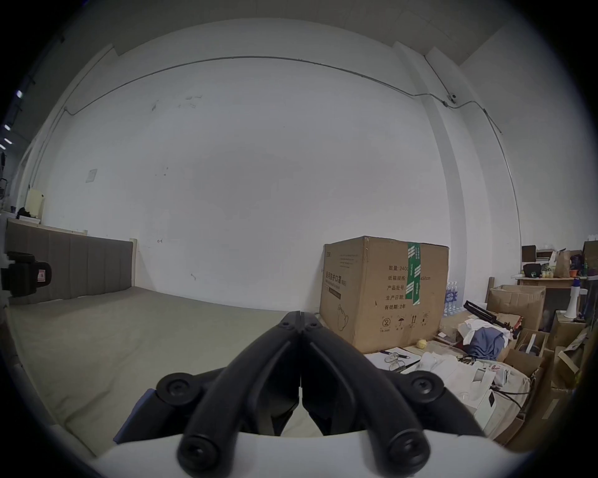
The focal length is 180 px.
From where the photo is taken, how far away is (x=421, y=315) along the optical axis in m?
0.654

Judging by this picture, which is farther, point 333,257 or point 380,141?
point 380,141

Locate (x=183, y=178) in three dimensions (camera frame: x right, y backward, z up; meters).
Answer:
(-0.906, -1.158, 0.480)

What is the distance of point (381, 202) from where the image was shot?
1362 millimetres

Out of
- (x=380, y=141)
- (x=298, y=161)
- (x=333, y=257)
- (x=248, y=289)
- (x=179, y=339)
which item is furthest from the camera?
(x=380, y=141)

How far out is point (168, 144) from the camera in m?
1.152

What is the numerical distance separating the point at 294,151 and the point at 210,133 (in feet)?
2.454

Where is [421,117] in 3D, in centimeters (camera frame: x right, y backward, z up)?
(162.6, -160.9, 161.9)

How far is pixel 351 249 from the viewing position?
781 mm

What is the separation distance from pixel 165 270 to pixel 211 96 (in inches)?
65.52

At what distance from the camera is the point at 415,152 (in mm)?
1496

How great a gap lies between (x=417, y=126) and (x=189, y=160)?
8.205 ft

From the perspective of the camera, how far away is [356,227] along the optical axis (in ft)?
4.302

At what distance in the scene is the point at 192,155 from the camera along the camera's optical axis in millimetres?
1182

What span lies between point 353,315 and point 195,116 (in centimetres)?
195.6

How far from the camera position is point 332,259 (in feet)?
3.443

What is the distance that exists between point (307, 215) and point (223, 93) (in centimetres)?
151.5

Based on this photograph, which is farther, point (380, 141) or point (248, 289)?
point (380, 141)

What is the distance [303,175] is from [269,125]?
21.84 inches

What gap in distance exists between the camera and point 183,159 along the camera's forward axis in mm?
1167

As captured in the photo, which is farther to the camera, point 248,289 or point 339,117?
point 339,117

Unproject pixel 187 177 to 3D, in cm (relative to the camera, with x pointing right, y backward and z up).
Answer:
(-87.8, -116.3, 48.6)

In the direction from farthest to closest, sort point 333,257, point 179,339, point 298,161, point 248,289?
point 298,161
point 248,289
point 333,257
point 179,339
